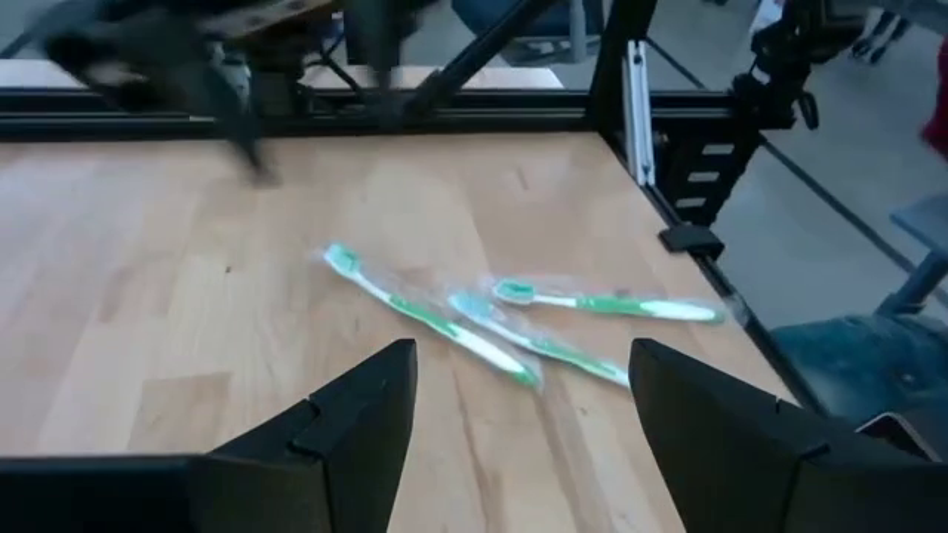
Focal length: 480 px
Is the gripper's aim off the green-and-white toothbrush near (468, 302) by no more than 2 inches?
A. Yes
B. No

B. No

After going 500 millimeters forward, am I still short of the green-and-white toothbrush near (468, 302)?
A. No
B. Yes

A. No

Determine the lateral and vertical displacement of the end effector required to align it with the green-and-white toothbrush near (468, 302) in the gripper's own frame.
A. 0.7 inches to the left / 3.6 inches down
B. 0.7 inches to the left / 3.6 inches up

A. 0.7 inches to the left / 3.6 inches down

